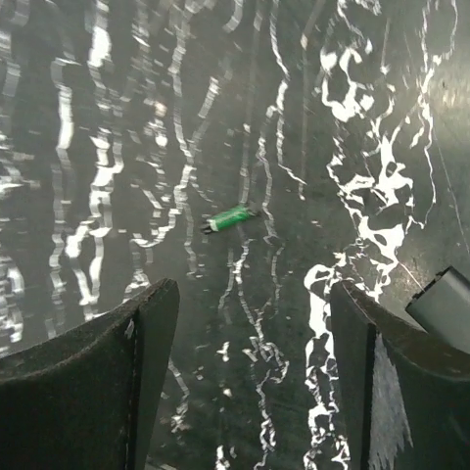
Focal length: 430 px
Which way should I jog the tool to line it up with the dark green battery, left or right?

Left.

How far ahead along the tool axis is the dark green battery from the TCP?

Around 4.6 inches.

